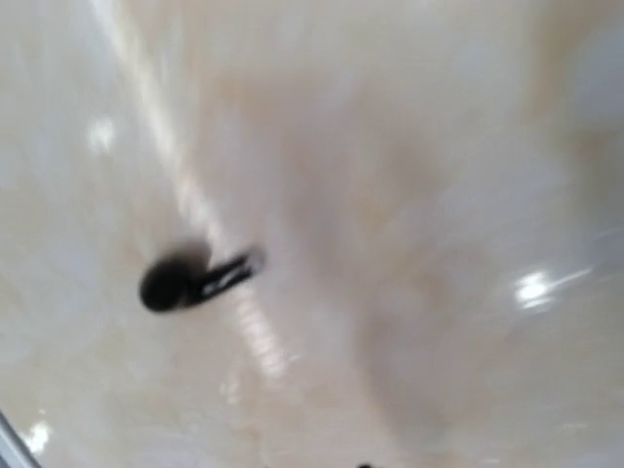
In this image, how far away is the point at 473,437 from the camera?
142 mm

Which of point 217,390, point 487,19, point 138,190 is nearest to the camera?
point 487,19

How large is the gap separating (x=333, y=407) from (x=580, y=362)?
73 millimetres

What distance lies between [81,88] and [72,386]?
0.094 metres

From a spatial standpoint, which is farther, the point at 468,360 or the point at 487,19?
the point at 468,360

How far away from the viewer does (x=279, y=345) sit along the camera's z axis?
0.134 m

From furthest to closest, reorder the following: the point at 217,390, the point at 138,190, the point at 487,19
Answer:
1. the point at 217,390
2. the point at 138,190
3. the point at 487,19

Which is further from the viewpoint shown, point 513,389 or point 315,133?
point 513,389

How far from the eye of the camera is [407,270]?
123mm

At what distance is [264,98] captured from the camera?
110mm

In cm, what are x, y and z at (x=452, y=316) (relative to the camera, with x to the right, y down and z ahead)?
(3.8, 2.2, 12.7)

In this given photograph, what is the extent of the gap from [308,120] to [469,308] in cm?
6.3

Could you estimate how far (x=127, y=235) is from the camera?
0.126m

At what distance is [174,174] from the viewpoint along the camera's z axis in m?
0.118

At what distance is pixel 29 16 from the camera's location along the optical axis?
4.16 inches

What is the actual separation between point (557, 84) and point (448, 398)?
0.089 m

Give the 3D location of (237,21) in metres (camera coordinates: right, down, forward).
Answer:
(-0.015, -0.046, 0.103)

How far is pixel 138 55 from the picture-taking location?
0.354ft

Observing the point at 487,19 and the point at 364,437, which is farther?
the point at 364,437

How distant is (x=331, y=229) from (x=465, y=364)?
54mm

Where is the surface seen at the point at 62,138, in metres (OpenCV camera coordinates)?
(-0.062, -0.024, 0.117)

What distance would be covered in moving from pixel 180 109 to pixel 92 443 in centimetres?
11.8

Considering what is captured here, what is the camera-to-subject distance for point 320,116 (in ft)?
0.362
